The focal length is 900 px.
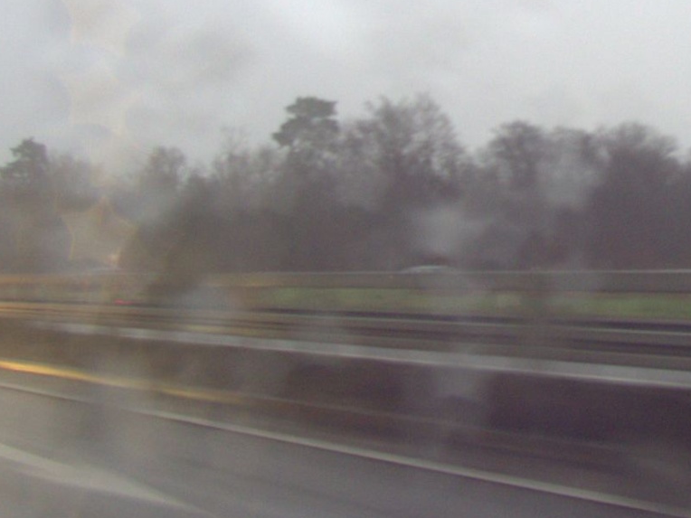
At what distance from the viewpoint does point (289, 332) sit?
11.3 m

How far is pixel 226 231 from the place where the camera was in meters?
79.3

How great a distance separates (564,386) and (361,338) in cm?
245

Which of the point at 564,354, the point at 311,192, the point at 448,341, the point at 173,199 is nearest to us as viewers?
the point at 564,354

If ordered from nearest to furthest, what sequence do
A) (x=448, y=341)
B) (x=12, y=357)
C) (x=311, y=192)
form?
(x=448, y=341)
(x=12, y=357)
(x=311, y=192)

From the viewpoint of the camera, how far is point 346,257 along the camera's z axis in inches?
2947

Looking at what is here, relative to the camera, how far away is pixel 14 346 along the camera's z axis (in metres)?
18.0

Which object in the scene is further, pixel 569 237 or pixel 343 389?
pixel 569 237

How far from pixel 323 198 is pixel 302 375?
64516mm

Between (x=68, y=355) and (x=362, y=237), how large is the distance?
60.1 metres

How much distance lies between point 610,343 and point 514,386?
1480 millimetres

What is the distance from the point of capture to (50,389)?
12674 millimetres

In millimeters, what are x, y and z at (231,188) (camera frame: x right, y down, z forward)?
(-9095, -5731, 78545)

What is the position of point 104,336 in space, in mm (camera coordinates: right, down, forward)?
(-4349, 1406, 17834)

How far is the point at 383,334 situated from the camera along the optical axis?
33.2 ft

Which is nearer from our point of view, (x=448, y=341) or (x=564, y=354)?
(x=564, y=354)

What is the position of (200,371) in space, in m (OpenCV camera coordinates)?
(-1.71, 1.34, 11.56)

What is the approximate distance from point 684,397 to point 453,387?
2289 millimetres

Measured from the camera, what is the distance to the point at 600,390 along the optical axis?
8.79 m

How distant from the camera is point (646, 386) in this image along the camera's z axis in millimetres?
8731

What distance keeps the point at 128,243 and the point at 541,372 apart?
76985 millimetres

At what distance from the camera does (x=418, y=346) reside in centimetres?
954

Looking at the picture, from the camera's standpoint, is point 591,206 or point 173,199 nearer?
point 591,206
